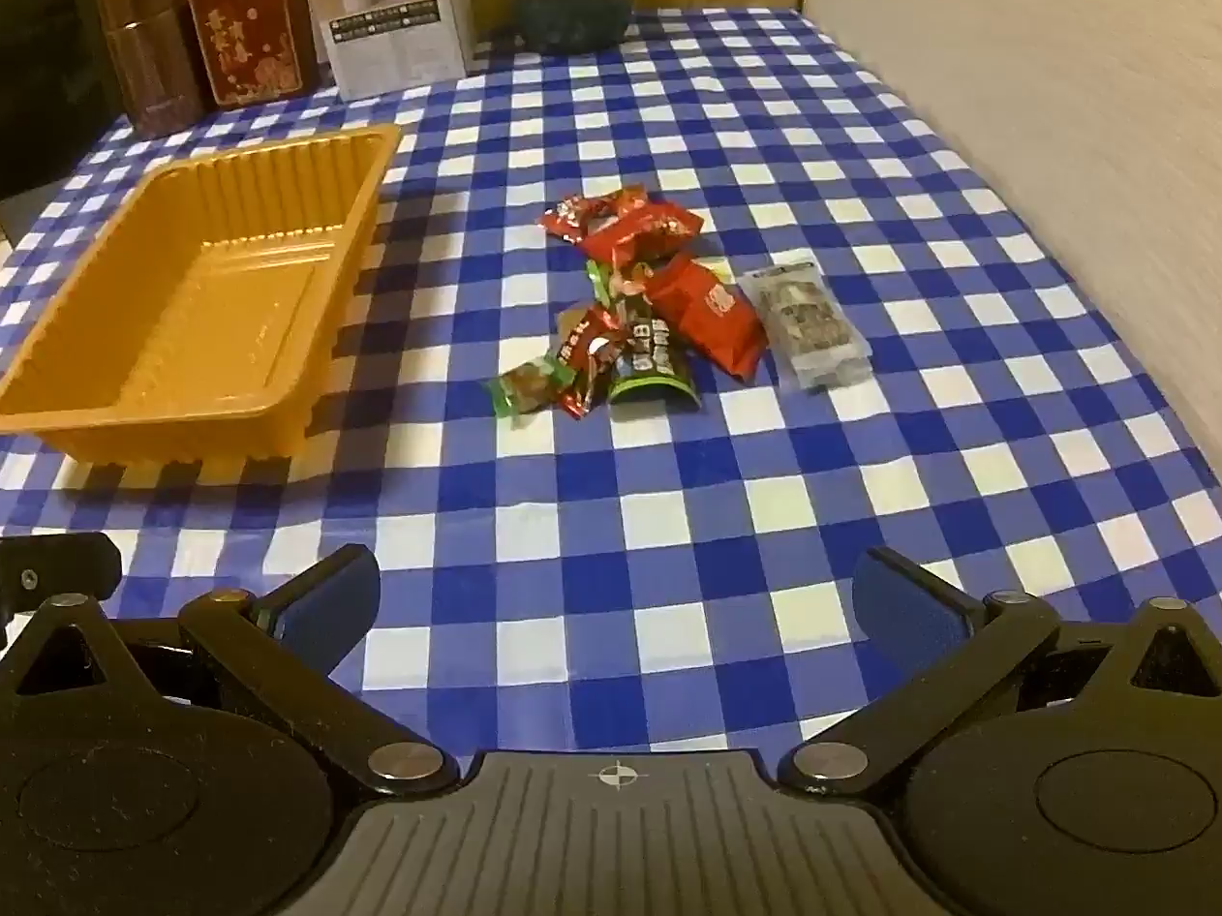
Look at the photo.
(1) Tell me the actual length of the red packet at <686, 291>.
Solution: close to 70 mm
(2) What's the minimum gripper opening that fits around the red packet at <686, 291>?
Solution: I'd say 36 mm.
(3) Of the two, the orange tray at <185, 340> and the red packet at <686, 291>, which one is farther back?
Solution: The orange tray sits farther back.
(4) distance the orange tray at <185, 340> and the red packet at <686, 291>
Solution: Roughly 325 mm in a straight line.
